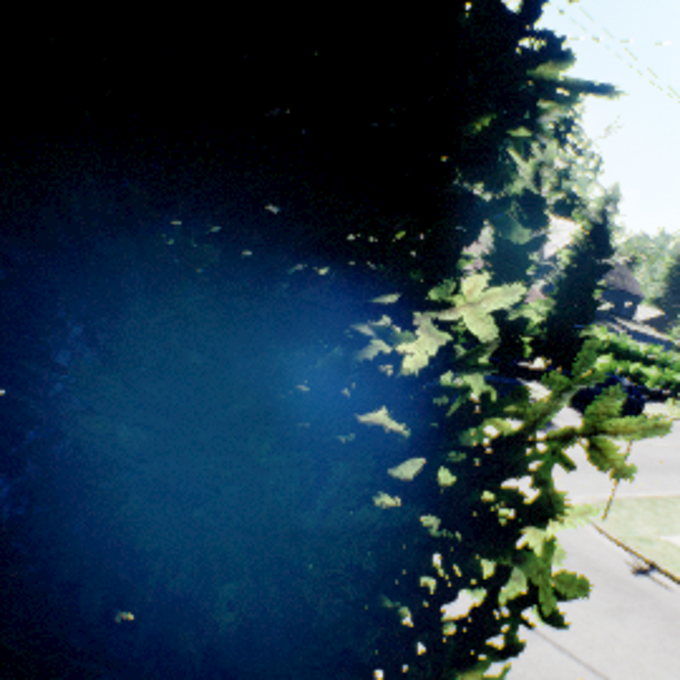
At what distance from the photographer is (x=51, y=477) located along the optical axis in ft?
12.9

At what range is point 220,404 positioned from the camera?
312cm

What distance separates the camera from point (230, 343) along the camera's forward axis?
408 cm

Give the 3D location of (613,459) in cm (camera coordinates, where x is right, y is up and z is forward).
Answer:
(89, -38, 252)

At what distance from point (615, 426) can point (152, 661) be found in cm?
166

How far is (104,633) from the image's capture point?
4323 mm

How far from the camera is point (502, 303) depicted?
4.45 m

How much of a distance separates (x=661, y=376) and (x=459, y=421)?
5079 cm

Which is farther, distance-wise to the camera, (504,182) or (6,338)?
(6,338)

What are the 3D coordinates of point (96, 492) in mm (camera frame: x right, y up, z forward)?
(-997, -632, 3596)

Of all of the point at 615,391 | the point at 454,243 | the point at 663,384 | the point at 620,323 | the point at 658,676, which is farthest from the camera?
the point at 620,323

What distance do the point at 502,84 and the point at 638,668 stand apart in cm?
1041

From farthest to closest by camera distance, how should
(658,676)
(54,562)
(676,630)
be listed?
(676,630) → (658,676) → (54,562)

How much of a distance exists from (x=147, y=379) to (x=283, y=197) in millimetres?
1146

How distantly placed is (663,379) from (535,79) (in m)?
50.5

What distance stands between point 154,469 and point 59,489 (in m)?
1.41

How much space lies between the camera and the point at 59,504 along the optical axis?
3850mm

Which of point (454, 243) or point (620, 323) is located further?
point (620, 323)

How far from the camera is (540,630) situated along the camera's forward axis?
436 inches

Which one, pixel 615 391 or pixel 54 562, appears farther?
pixel 54 562

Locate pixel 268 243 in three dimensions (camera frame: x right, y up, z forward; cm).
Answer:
(-35, 52, 428)

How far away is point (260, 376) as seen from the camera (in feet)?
10.5

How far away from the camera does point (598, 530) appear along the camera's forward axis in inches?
655
